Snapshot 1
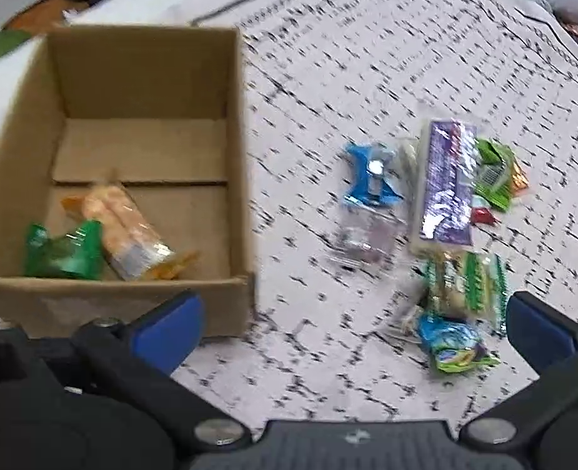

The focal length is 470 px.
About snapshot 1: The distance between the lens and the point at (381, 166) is 347 millimetres.
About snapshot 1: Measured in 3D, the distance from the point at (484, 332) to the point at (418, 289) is 60 millimetres.
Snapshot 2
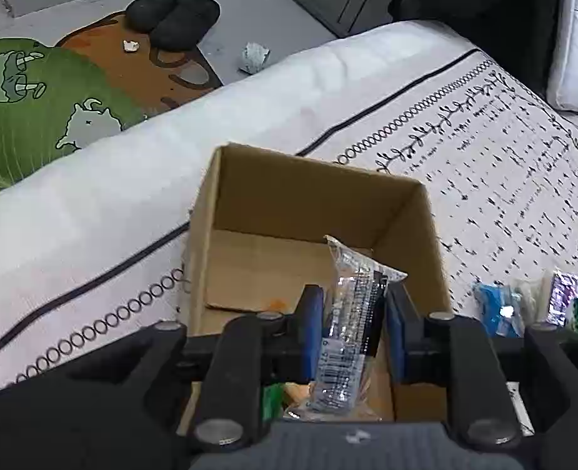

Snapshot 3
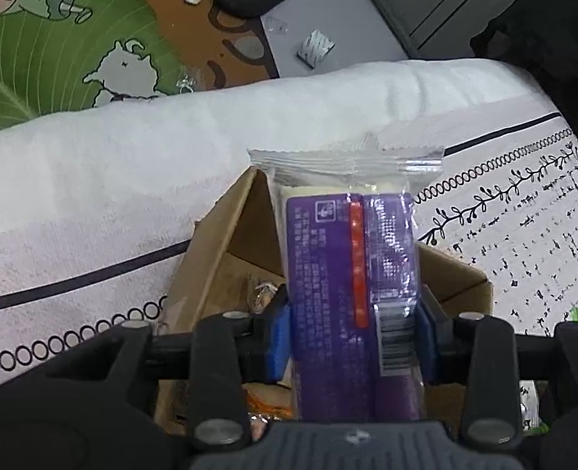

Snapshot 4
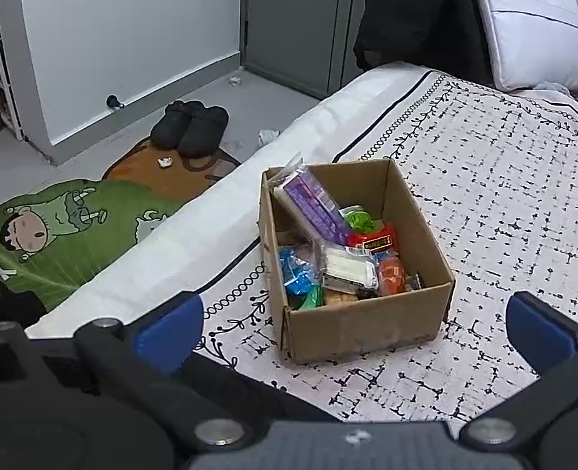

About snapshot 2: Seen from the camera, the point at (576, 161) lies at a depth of 559 millimetres.
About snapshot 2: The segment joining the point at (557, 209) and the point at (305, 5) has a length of 1211 millimetres.
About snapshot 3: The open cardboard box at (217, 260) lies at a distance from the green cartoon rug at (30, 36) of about 826 millimetres.
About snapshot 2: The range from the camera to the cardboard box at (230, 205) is 339 millimetres.
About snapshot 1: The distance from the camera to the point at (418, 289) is 321 millimetres.
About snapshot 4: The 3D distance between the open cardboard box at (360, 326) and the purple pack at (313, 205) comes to 148 millimetres.
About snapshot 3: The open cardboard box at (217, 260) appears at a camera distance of 193 millimetres.
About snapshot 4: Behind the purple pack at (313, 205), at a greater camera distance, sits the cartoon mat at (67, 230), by 658 millimetres.
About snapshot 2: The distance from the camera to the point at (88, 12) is 1077 millimetres.
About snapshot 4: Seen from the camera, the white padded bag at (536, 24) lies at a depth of 783 millimetres.
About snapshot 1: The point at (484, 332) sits 311 millimetres from the camera.
